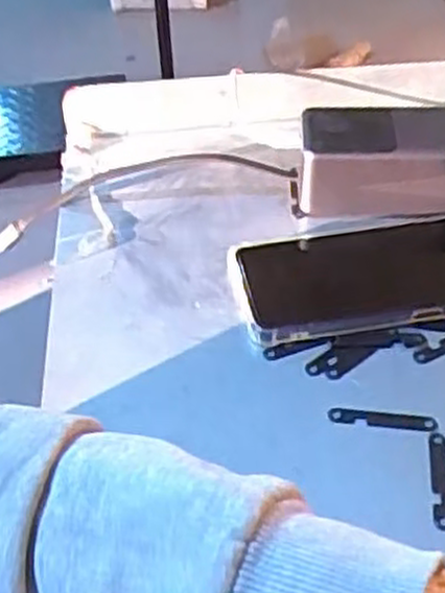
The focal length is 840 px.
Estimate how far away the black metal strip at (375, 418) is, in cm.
42.1
